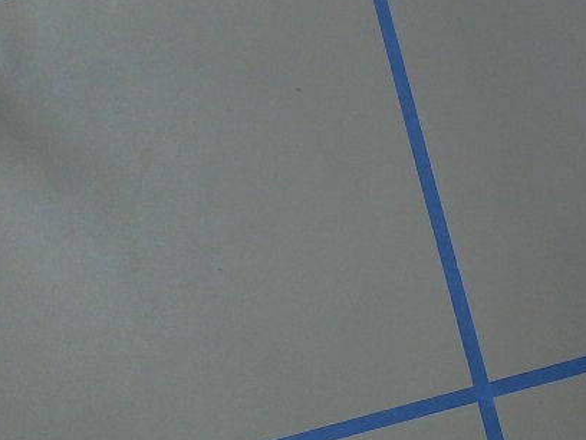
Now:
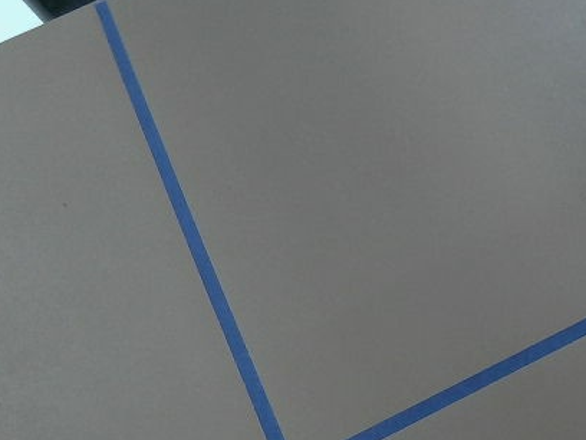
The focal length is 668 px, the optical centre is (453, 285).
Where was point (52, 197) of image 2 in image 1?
[286, 79]
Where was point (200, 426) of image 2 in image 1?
[403, 326]
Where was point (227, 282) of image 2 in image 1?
[445, 192]
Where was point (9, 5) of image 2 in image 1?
out of view
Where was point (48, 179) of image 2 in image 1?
[284, 60]
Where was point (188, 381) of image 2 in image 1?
[397, 282]
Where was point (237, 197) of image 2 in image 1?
[465, 108]
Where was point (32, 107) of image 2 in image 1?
out of view
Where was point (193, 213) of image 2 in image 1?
[420, 117]
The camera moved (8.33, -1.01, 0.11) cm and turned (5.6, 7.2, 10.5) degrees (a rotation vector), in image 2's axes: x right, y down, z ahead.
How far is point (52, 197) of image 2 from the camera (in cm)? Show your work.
Match in image 1: (286, 79)
Lens distortion: small
With the camera's turn undone = (286, 79) rotated by (-5.6, -7.2, -10.5) degrees = (169, 183)
Shift in x = 169 - 52 = 117 px
Pixels from centre = 169 - 453 = -284 px
Depth = (focal length * move right - pixels from centre * move ahead) / shift = (668 * 8.33 - (-284) * 0.11) / 117 = (5564.44 - (-31.24)) / 117 = 5595.68 / 117 = 47.8 cm
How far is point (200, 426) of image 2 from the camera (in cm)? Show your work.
Match in image 1: (403, 326)
Lens distortion: small
With the camera's turn undone = (403, 326) rotated by (-5.6, -7.2, -10.5) degrees = (331, 410)
Shift in x = 331 - 200 = 131 px
Pixels from centre = 331 - 453 = -122 px
Depth = (focal length * move right - pixels from centre * move ahead) / shift = (668 * 8.33 - (-122) * 0.11) / 131 = (5564.44 - (-13.42)) / 131 = 5577.86 / 131 = 42.6 cm
